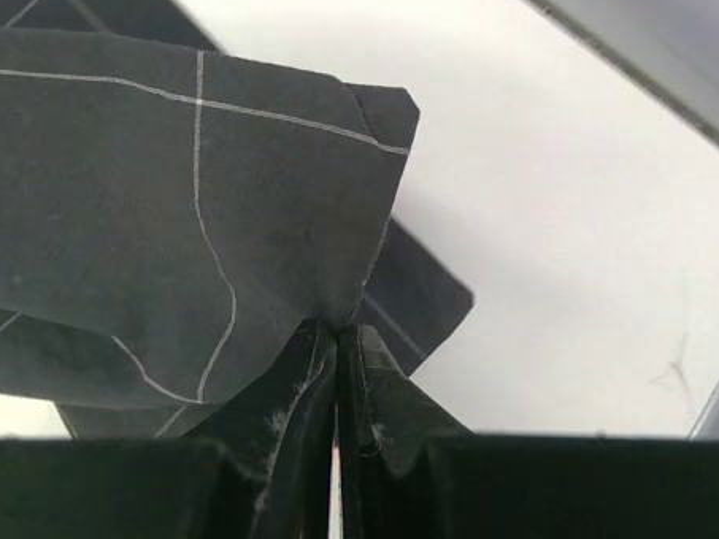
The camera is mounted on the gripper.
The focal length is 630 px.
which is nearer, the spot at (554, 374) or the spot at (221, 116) The spot at (221, 116).
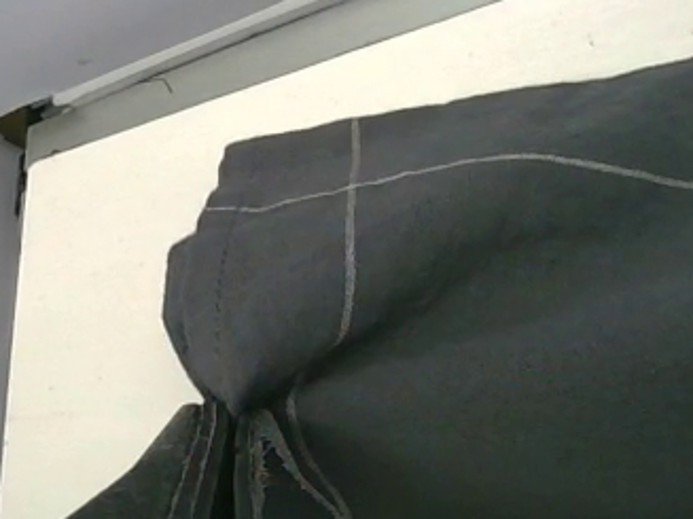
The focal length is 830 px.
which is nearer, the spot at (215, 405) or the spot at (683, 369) The spot at (215, 405).
